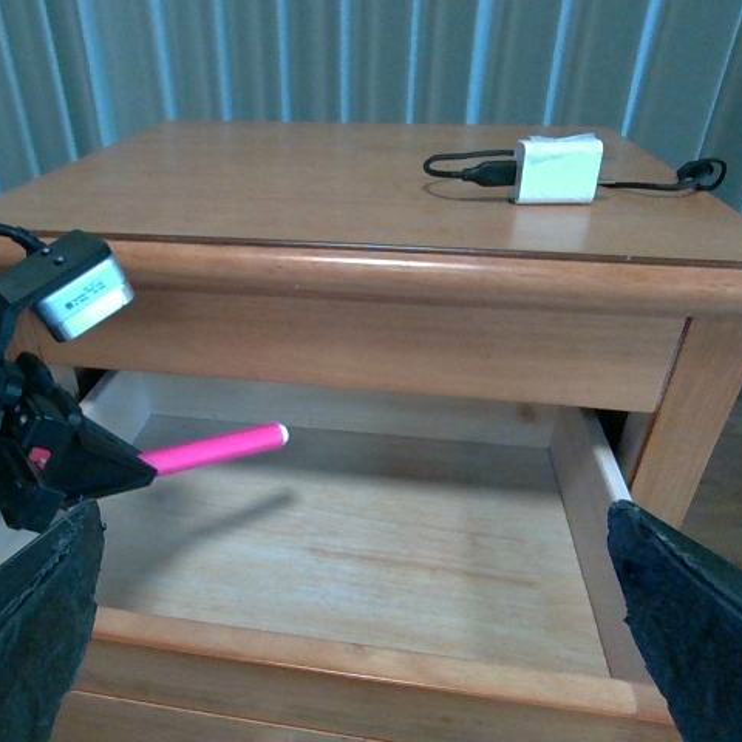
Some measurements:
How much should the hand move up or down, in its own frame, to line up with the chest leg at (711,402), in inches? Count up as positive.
-4.3
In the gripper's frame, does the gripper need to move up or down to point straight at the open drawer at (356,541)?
down
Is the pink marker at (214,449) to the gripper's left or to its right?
left
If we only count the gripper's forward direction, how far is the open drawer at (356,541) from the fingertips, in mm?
225
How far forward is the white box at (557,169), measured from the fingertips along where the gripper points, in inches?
12.0
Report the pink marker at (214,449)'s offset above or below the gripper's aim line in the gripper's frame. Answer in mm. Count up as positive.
-141
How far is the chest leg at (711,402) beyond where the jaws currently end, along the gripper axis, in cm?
20.8
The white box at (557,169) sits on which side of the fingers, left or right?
right
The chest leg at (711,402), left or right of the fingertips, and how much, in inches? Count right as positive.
8.7
